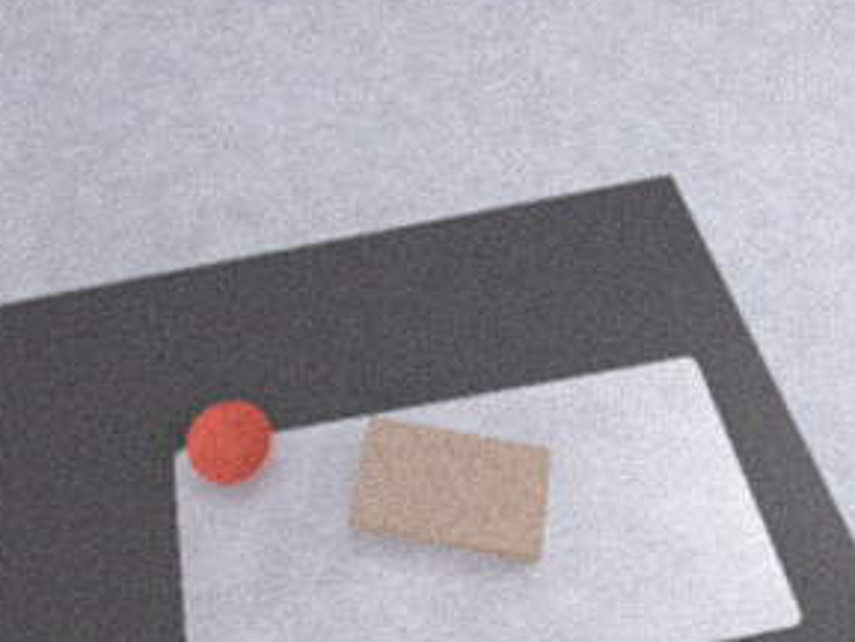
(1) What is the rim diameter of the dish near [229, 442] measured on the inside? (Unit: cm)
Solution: 8.0 cm
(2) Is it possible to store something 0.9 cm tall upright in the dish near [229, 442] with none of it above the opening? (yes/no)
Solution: Yes
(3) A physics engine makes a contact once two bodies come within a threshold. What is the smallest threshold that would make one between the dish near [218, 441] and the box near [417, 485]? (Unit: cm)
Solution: 8.9 cm
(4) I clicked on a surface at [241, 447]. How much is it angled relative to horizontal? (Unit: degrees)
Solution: 1°
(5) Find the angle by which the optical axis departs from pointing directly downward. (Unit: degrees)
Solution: 27°
